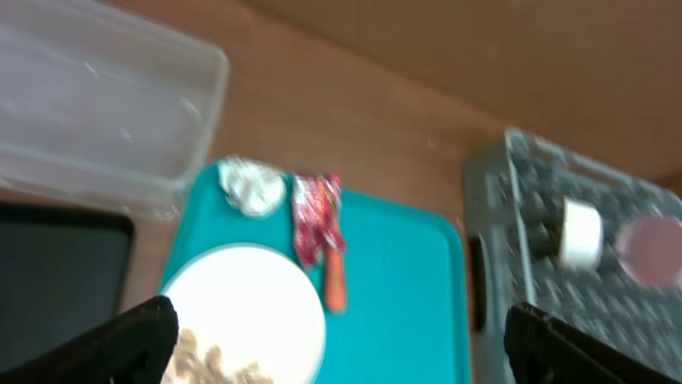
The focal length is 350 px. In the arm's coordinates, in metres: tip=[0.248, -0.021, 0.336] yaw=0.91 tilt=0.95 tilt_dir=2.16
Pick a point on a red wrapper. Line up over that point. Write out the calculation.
Red wrapper: at (315, 196)
Where the gripper would land: (213, 339)
Gap right in the picture ≈ 0.102 m
Gap up in the picture ≈ 0.180 m
Picture right, in the arm's axes = (cos(yaw), sin(yaw)) = (cos(0.91), sin(0.91)) = (0.614, 0.790)
Picture up, in the arm's axes = (-sin(yaw), cos(yaw)) = (-0.790, 0.614)
Move = gap right · picture right + gap up · picture up = 0.102 · (0.614, 0.790) + 0.180 · (-0.790, 0.614) = (-0.080, 0.191) m
New position = tip + move = (0.248, -0.021) + (-0.080, 0.191) = (0.168, 0.170) m
Length of the move = √((-0.080)² + 0.191²) = 0.207 m
Lined up before moving (within 0.02 m)? 0.207 ≥ 0.02, so no
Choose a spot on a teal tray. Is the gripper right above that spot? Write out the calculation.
Teal tray: at (399, 336)
Where the gripper would land: (213, 339)
Gap right in the picture ≈ 0.240 m
Gap up in the picture ≈ 0.009 m
Picture right, in the arm's axes = (cos(yaw), sin(yaw)) = (cos(0.91), sin(0.91)) = (0.614, 0.790)
Picture up, in the arm's axes = (-sin(yaw), cos(yaw)) = (-0.790, 0.614)
Move = gap right · picture right + gap up · picture up = 0.240 · (0.614, 0.790) + 0.009 · (-0.790, 0.614) = (0.140, 0.195) m
New position = tip + move = (0.248, -0.021) + (0.140, 0.195) = (0.388, 0.174) m
Length of the move = √(0.140² + 0.195²) = 0.240 m
Lined up (within 0.02 m)? 0.240 ≥ 0.02, so no
